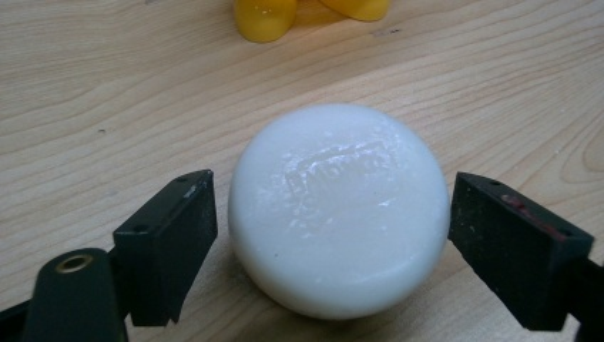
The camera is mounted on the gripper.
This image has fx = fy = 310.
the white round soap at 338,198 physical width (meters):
0.057
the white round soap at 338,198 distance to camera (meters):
0.077
